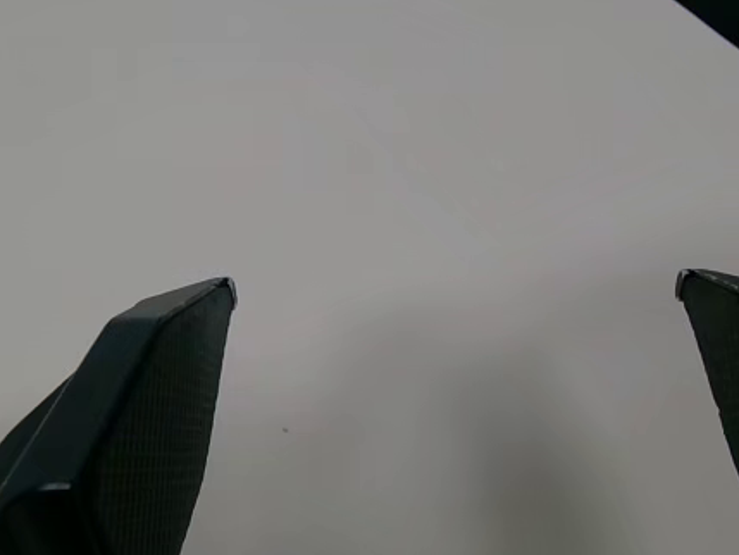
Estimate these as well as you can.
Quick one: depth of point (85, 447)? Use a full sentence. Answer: Looking through the camera, point (85, 447) is about 6.3 cm away.
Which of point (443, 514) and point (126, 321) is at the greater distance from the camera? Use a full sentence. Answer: Of point (443, 514) and point (126, 321), the camera is farther from point (443, 514).
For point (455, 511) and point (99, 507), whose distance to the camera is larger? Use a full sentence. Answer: Measured from the camera, the farther of point (455, 511) and point (99, 507) is point (455, 511).
